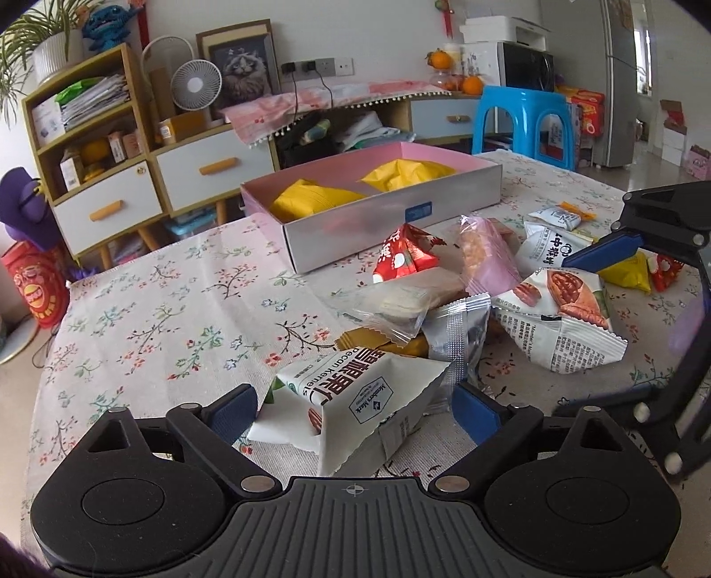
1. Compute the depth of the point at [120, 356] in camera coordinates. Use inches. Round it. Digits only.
9
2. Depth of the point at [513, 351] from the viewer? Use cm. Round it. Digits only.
18
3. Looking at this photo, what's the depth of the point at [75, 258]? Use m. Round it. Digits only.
0.80
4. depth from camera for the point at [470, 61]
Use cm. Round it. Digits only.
120
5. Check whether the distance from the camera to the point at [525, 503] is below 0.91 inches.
no
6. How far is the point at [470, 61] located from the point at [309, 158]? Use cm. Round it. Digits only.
99
